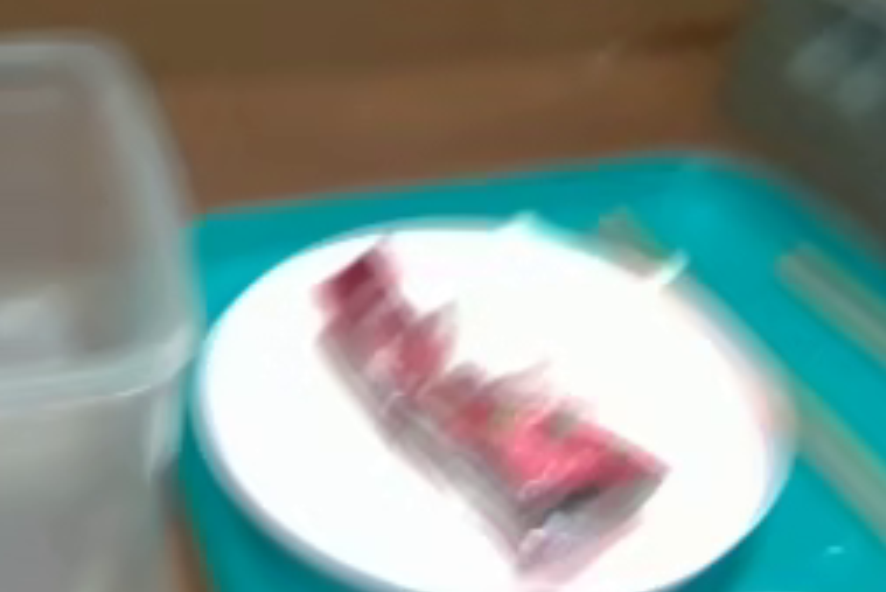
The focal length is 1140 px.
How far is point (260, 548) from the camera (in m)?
0.33
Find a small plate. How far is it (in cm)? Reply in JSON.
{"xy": [590, 320], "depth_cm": 43.4}
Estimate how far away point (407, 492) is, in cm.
35.0
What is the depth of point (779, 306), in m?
0.47
